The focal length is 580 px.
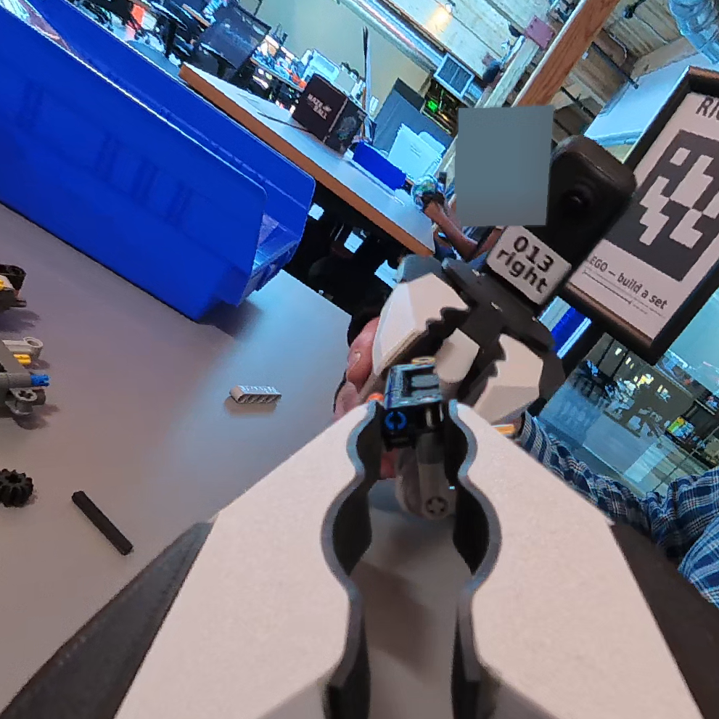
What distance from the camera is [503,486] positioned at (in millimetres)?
98

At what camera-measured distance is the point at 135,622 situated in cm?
7.5

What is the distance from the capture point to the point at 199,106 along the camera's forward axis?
1.887ft

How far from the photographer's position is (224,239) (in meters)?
0.399

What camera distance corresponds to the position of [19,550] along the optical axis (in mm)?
195

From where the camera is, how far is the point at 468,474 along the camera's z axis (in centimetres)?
10.1

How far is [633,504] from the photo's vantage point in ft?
1.445

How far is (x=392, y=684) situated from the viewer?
225 mm
